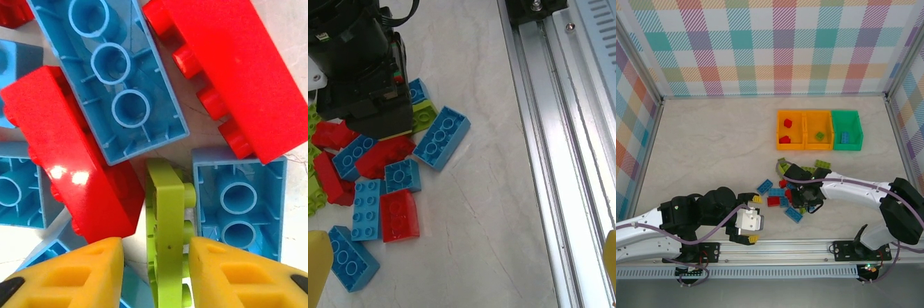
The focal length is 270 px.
> Estimate the left/right move needed to align the gripper with the metal rail @ <574, 133>. Report lengths in cm. No need to be exact. Leave out the unit. Count left as positive.
-11
> How far ahead of the fingertips, along the gripper's axis, is the metal rail @ <574, 133> (cm)? No need to be exact. Leave out the unit.
18
